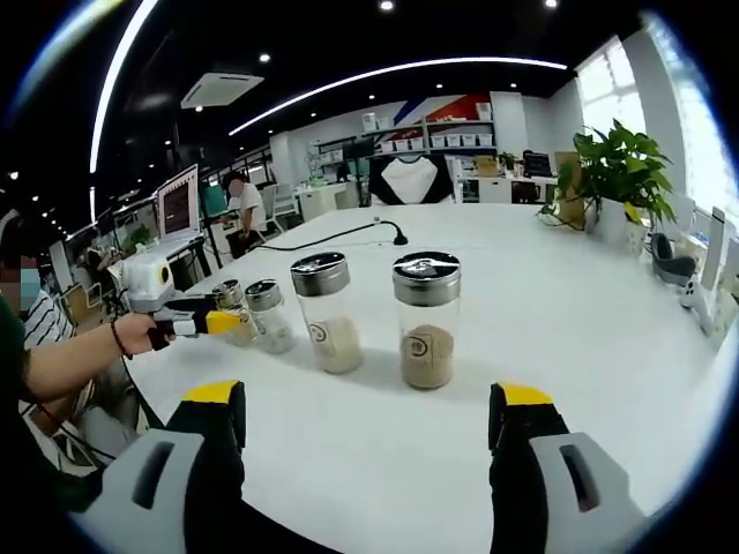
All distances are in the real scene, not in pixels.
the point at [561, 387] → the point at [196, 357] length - 0.47 m
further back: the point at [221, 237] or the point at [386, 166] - The point at [221, 237]
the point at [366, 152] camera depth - 3.65 m
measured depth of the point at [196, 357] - 0.29 m
